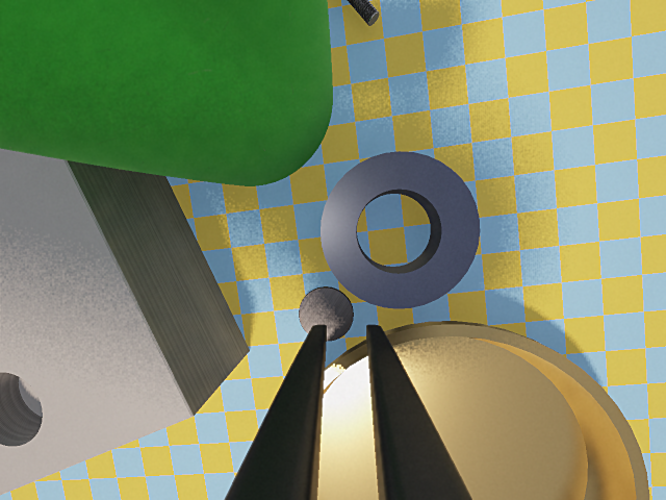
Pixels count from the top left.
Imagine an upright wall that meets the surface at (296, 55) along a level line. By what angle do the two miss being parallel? ~2 degrees
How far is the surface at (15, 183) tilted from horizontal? ~0 degrees
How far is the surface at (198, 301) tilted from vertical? ~0 degrees
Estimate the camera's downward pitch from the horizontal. ~83 degrees
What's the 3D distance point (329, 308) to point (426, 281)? ~4.5 cm
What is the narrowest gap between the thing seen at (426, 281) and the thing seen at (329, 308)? ~0.6 cm
